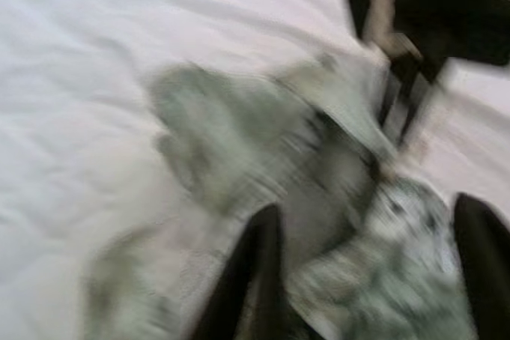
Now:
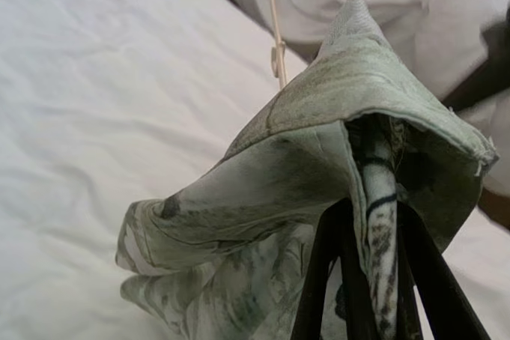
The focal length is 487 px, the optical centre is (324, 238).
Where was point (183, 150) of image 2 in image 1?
[208, 17]
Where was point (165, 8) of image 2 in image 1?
out of view
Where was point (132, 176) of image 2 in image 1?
[164, 44]
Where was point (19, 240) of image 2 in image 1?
[73, 107]
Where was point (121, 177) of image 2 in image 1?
[154, 47]
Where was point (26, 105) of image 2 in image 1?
out of view
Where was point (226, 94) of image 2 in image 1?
out of view
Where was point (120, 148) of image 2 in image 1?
[149, 20]
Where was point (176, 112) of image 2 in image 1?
out of view
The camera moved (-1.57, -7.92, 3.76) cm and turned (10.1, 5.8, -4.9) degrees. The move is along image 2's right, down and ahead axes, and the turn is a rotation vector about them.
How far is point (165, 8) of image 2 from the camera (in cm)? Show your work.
Match in image 1: out of view, so can't triangulate
Depth by eye ≈ 75.6 cm
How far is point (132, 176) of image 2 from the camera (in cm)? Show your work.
Match in image 1: (164, 44)
Lens distortion: small
Corrected for the turn = (164, 44) rotated by (-10.1, -5.8, 4.9) degrees = (131, 118)
Shift in y = 118 - 176 = -58 px
Pixels from centre = 118 - 238 = -120 px
Depth = (focal length * move down - pixels from centre * move ahead) / shift = (487 * (-7.92) - (-120) * 3.76) / (-58) = (-3857.04 - (-451.2)) / (-58) = -3405.84 / (-58) = 58.7 cm
